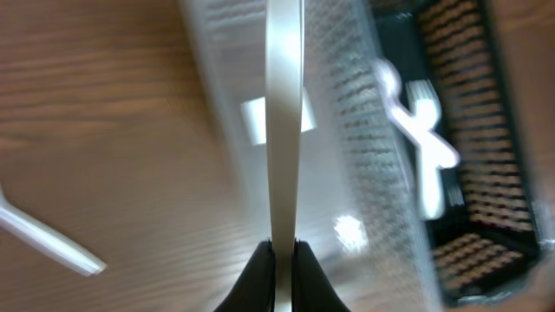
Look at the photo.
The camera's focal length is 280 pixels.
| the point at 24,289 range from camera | 251 millimetres |
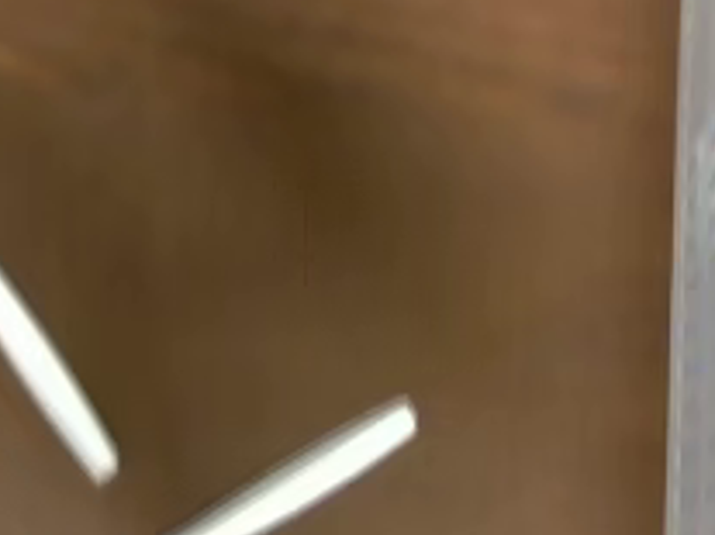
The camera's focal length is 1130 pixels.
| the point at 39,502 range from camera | 321 millimetres |
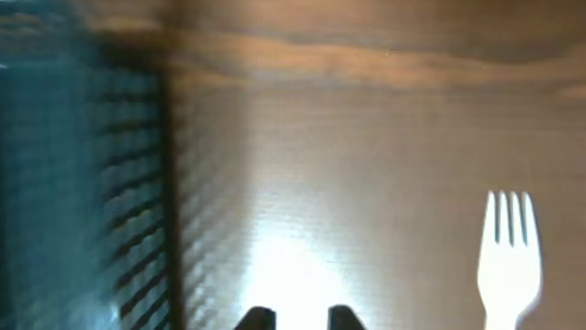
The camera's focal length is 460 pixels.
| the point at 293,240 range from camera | 239 millimetres |
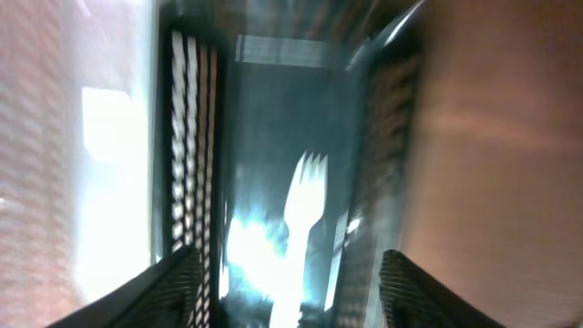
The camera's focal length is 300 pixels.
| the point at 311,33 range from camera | 212 millimetres |
